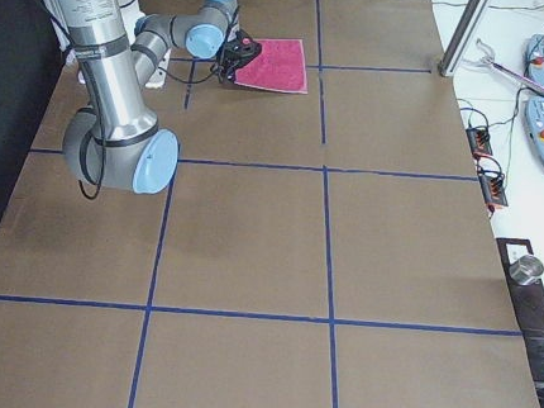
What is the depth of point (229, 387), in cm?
93.0
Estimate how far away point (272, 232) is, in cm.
112.8
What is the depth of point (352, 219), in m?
1.149
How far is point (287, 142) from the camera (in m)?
1.289
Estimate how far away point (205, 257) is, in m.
1.088
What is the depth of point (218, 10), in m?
1.067
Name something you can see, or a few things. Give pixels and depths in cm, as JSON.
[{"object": "long grabber stick tool", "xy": [491, 58], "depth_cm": 162.6}, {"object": "silver metal cup", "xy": [528, 269], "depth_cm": 108.6}]
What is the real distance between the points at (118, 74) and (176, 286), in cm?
51.6
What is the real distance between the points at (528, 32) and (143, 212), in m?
1.548
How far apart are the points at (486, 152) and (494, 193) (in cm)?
15.5
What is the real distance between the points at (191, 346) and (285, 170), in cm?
50.2
